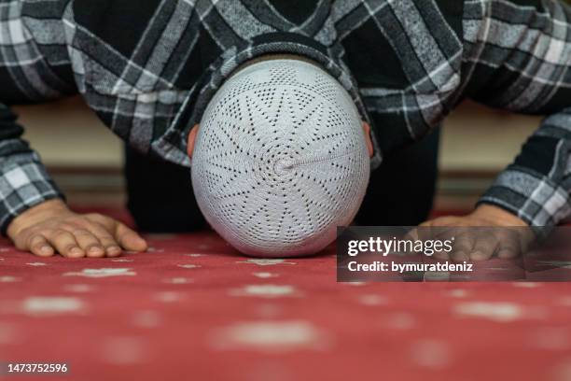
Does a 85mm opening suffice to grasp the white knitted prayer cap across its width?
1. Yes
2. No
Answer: 2
